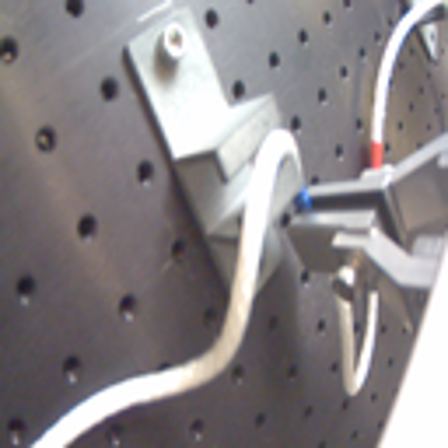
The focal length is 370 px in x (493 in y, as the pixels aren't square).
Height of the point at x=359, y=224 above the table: 2.1 in
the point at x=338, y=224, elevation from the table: 1.8 in
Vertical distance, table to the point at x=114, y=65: 0.0 in
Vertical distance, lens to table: 4.6 in
